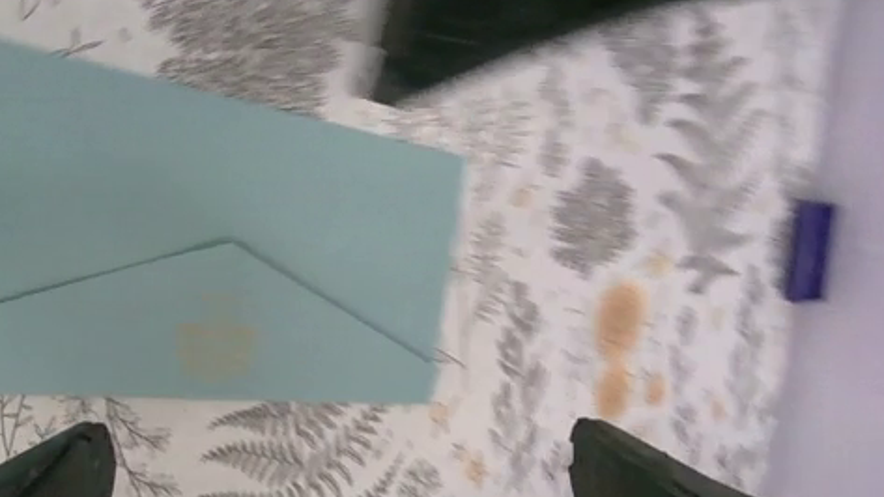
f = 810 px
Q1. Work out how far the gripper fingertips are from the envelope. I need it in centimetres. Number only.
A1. 16

